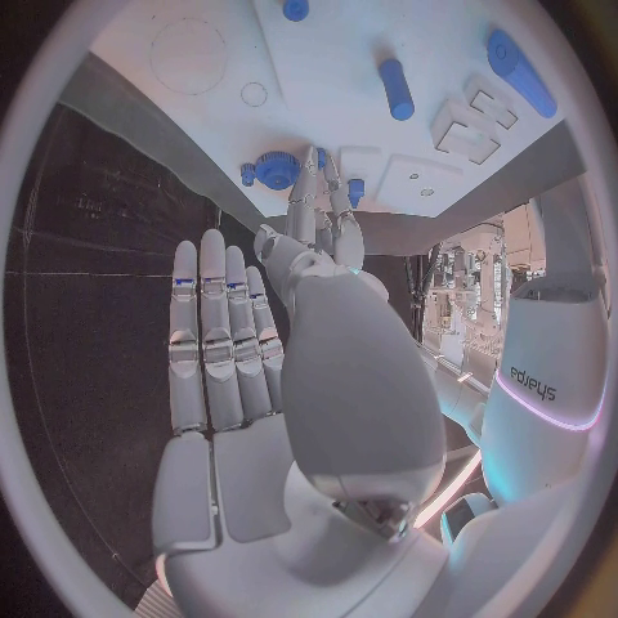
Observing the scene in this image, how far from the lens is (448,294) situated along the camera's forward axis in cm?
245.8

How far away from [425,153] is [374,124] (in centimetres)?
7.6

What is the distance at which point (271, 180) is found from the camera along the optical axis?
0.669 feet

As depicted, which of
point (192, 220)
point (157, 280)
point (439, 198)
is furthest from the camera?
point (192, 220)

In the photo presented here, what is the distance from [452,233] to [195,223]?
3.108 feet

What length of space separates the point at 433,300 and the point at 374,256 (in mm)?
2984

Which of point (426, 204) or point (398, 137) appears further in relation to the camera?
point (426, 204)

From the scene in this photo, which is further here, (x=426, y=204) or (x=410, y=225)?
(x=410, y=225)

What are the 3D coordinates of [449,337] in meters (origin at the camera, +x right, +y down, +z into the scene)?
(3.221, 0.520, 2.999)

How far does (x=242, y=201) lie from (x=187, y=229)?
19.98 inches

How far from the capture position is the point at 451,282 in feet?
8.177

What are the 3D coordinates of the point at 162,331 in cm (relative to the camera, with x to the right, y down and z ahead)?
(-54.2, 7.2, 54.1)

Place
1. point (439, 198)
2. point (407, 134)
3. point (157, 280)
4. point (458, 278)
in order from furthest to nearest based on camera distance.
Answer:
1. point (458, 278)
2. point (157, 280)
3. point (439, 198)
4. point (407, 134)

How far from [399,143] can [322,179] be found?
116mm

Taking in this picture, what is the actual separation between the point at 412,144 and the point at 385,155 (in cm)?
3.5

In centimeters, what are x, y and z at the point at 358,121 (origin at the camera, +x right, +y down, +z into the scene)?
(5.5, -14.9, 13.0)

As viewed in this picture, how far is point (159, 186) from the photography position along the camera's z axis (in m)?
0.454

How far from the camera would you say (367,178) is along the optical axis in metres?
0.215

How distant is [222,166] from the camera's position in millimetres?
192

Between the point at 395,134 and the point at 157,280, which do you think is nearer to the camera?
the point at 395,134

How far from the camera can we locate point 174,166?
168mm

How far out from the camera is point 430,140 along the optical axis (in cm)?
12.6

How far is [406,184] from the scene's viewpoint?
21.1cm
